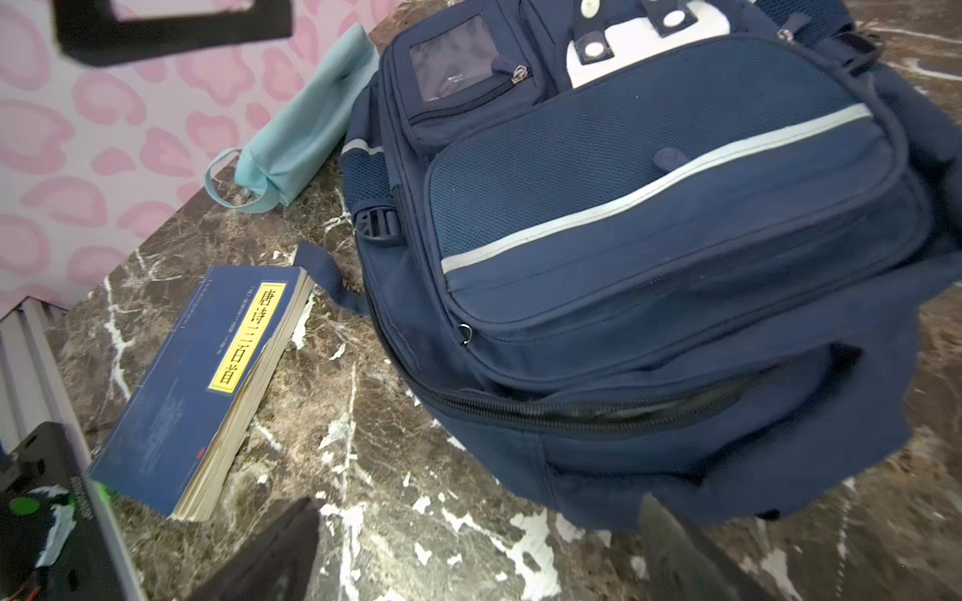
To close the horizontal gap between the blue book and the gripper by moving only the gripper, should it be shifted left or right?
left
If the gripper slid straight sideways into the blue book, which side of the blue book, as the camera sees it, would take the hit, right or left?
right
